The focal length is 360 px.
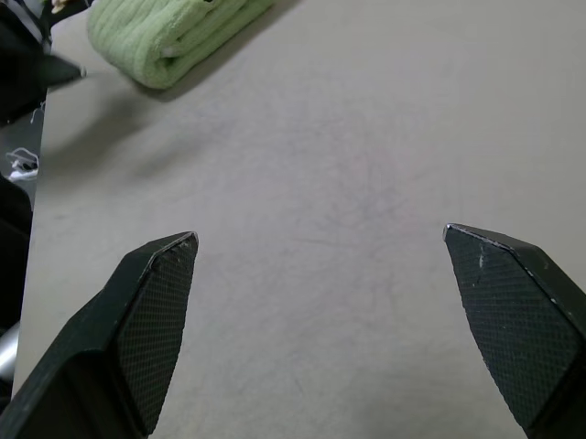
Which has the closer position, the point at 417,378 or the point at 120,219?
the point at 417,378

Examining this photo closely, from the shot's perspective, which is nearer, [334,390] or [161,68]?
[334,390]

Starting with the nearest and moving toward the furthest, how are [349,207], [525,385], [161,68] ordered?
[525,385] → [349,207] → [161,68]

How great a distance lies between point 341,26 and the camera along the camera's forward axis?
0.279 metres

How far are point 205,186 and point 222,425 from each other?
0.435 feet

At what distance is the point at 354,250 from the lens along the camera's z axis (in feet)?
0.538

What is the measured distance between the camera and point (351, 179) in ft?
0.616

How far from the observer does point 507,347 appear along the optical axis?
74 mm

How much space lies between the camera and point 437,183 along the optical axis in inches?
6.70

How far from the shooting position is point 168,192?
0.756 ft

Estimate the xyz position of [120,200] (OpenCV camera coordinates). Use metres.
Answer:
(-0.116, -0.012, 0.243)

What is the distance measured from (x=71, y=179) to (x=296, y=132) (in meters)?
0.187

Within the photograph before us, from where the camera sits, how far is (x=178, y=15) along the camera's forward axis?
0.951 ft

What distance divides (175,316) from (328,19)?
0.287 meters

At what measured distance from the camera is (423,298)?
141mm

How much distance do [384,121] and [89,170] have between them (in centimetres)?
22.5

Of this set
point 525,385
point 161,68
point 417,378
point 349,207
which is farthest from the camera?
point 161,68

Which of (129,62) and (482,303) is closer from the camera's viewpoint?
(482,303)

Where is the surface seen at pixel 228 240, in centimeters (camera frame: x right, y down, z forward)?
(-3.3, 1.1, 19.1)

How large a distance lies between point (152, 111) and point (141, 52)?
46mm

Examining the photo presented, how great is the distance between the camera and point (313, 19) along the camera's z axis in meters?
0.301

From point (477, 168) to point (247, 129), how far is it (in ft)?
0.466

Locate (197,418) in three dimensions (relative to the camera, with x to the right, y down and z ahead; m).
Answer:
(-0.038, 0.082, 0.145)
